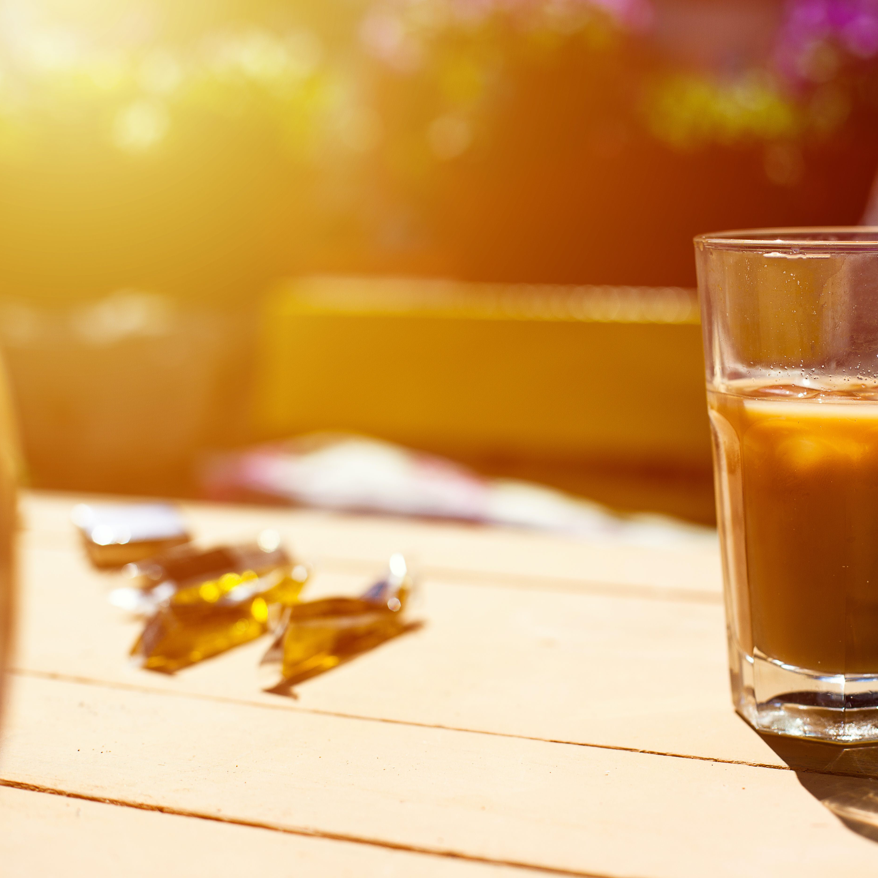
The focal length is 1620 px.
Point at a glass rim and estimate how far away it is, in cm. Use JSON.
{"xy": [858, 244], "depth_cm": 39.5}
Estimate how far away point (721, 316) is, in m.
0.419
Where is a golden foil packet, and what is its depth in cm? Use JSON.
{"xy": [207, 575], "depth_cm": 51.1}
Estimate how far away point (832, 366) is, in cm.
40.5
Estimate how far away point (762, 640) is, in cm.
41.9
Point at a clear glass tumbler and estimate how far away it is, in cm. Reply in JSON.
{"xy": [854, 469], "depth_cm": 40.8}
